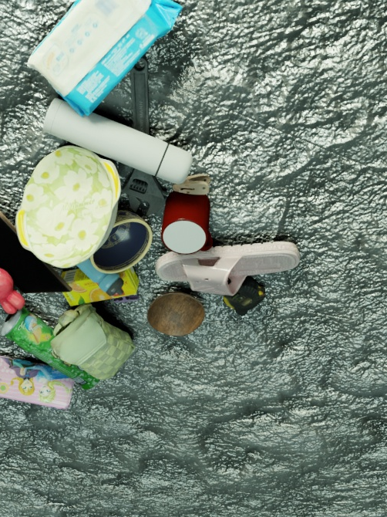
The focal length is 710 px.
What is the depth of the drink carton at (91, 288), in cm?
127.9
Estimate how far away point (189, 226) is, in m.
1.095
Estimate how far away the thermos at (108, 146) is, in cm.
104.4
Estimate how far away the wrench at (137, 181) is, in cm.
107.5
